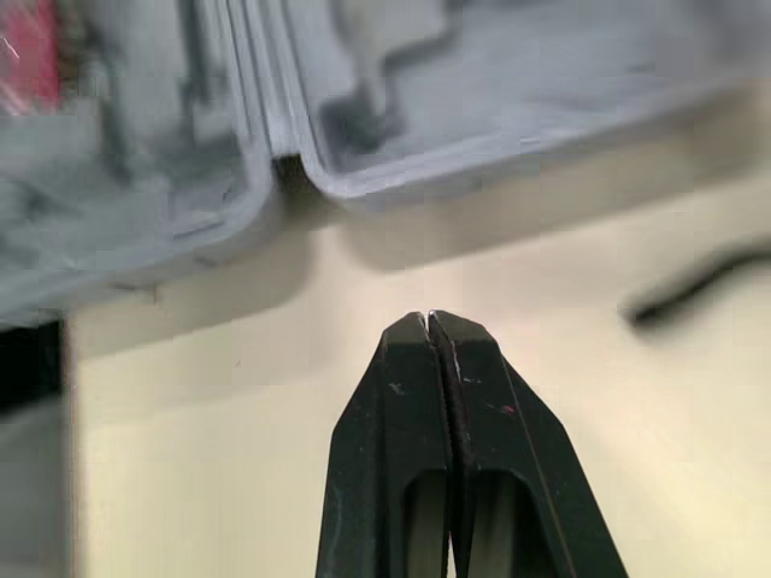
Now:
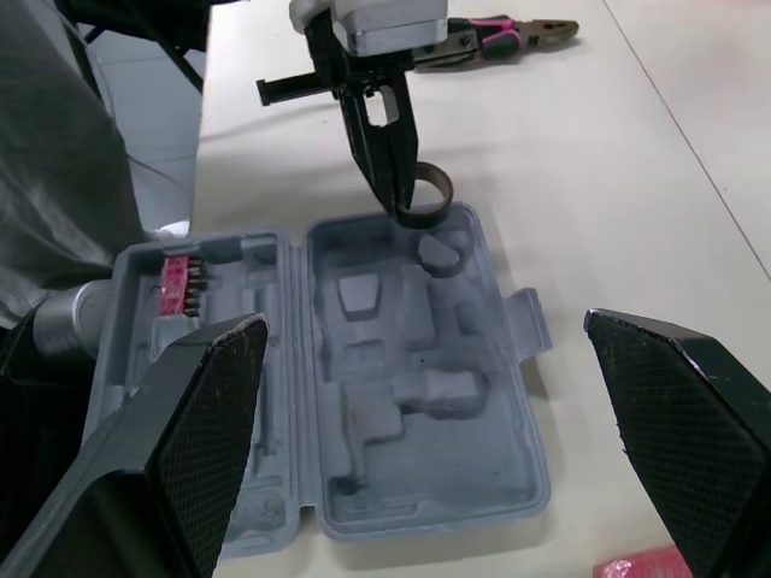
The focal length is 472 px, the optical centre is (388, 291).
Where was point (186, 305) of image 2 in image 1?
out of view
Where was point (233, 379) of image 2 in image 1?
on the gripper
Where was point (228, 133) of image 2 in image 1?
out of view
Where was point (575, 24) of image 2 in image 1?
out of view
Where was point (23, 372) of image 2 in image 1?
out of view
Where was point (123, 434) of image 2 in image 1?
on the gripper
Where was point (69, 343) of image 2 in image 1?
out of view
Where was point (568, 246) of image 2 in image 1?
out of view
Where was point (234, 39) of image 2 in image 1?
out of view
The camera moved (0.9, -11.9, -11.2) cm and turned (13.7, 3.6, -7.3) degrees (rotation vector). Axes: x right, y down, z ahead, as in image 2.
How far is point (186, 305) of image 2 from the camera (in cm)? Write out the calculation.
Match in image 1: out of view, so can't triangulate
Depth ≈ 31.0 cm
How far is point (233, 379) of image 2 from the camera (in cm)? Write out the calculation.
Match in image 1: it moves with the camera, so can't triangulate
Depth ≈ 8.1 cm
